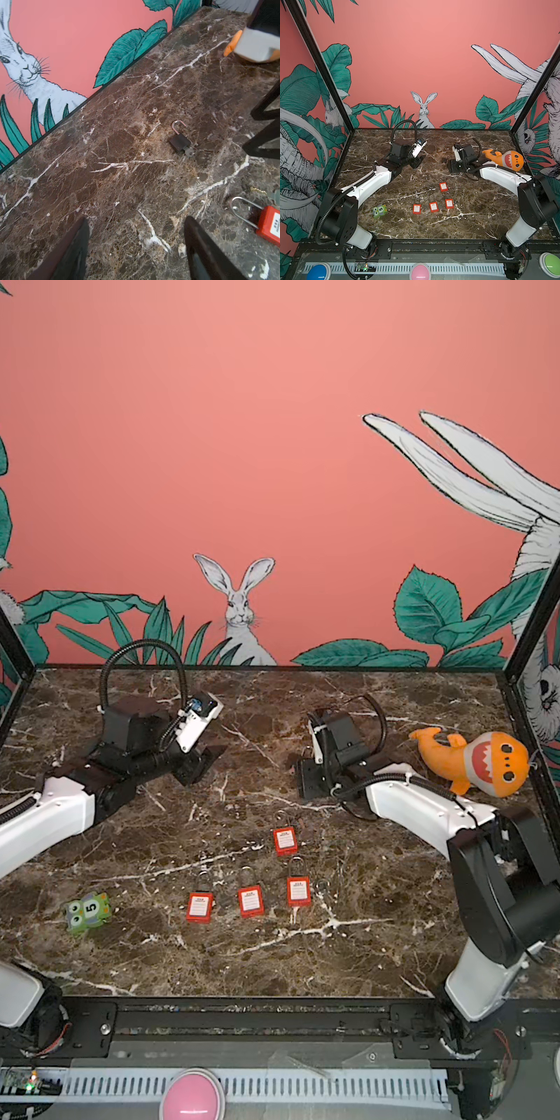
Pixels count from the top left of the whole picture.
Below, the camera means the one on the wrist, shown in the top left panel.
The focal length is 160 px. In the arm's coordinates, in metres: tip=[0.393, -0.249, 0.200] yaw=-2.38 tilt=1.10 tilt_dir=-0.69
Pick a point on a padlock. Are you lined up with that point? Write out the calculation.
Padlock: pixel (179, 141)
Going straight down, the gripper lands at: (158, 244)
Error right in the picture ≈ 0.058 m
Error up in the picture ≈ 0.156 m
Picture right, in the arm's axes = (cos(yaw), sin(yaw)) = (cos(-2.38), sin(-2.38)) = (-0.724, -0.690)
Picture up, in the arm's axes = (-sin(yaw), cos(yaw)) = (0.690, -0.724)
Move = error right × picture right + error up × picture up = 0.058 × (-0.724, -0.690) + 0.156 × (0.690, -0.724) = (0.066, -0.153) m
New position = tip + move = (0.393, -0.249) + (0.066, -0.153) = (0.459, -0.402) m
Distance to move = √(0.066² + (-0.153)²) = 0.167 m
Lined up (within 0.02 m)? 0.167 ≥ 0.02, so no
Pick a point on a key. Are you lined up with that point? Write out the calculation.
Key: pixel (278, 197)
Going straight down, the gripper lands at: (158, 244)
Error right in the picture ≈ 0.186 m
Error up in the picture ≈ 0.052 m
Picture right, in the arm's axes = (cos(yaw), sin(yaw)) = (cos(-2.38), sin(-2.38)) = (-0.724, -0.690)
Picture up, in the arm's axes = (-sin(yaw), cos(yaw)) = (0.690, -0.724)
Move = error right × picture right + error up × picture up = 0.186 × (-0.724, -0.690) + 0.052 × (0.690, -0.724) = (-0.099, -0.166) m
New position = tip + move = (0.393, -0.249) + (-0.099, -0.166) = (0.294, -0.415) m
Distance to move = √((-0.099)² + (-0.166)²) = 0.193 m
Lined up (within 0.02 m)? 0.193 ≥ 0.02, so no
